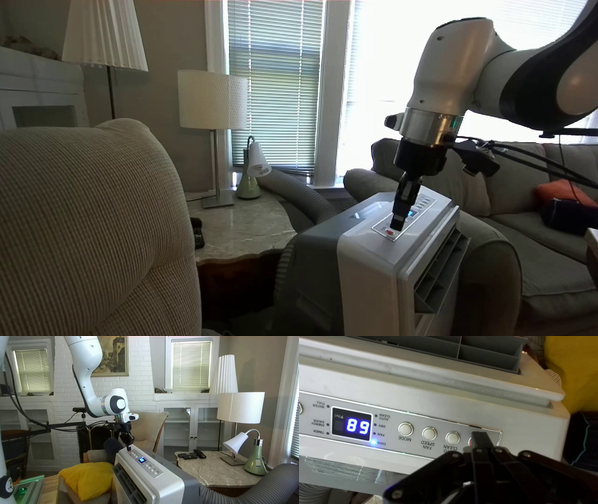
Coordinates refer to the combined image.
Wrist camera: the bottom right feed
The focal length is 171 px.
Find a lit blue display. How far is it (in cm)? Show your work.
Location: (352, 424)
Endpoints: (332, 421), (371, 428)
Size in pixels = sqrt((371 - 332)^2 + (428 - 421)^2) = 40 px
True size ≈ 4.1 cm
Distance from the camera = focal length * true size / size in pixels = 171 * 4.1 / 40 = 17.5 cm
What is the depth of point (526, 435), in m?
0.186
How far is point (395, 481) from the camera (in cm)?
25.3
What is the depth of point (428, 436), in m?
0.184
